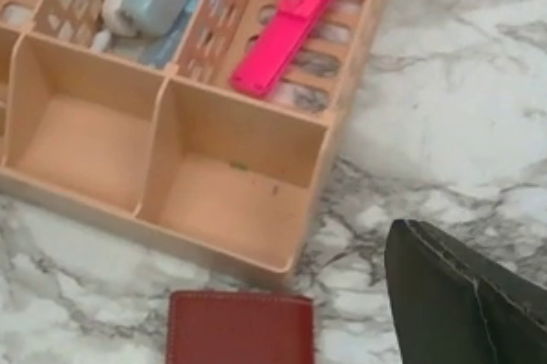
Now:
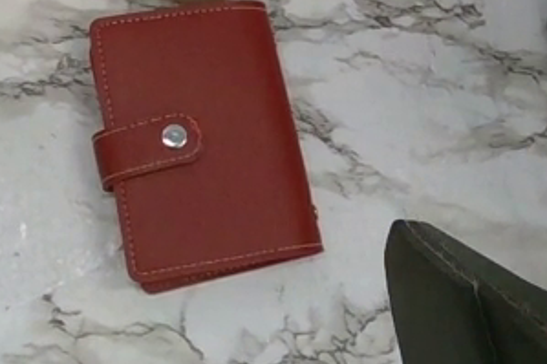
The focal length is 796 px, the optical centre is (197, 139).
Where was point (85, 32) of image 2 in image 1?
[169, 296]
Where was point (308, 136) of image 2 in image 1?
out of view
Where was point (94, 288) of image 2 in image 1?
out of view
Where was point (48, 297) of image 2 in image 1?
out of view
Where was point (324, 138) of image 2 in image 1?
out of view
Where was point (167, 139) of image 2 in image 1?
out of view
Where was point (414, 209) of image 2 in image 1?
out of view
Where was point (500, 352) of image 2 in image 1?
on the gripper
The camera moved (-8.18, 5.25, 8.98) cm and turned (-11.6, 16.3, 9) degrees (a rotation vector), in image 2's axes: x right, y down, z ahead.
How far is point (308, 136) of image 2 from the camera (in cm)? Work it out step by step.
Same point in image 1: out of view, so can't triangulate
Estimated depth ≈ 33.3 cm
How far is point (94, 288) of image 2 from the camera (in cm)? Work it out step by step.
Same point in image 1: out of view, so can't triangulate
Estimated depth ≈ 30.8 cm
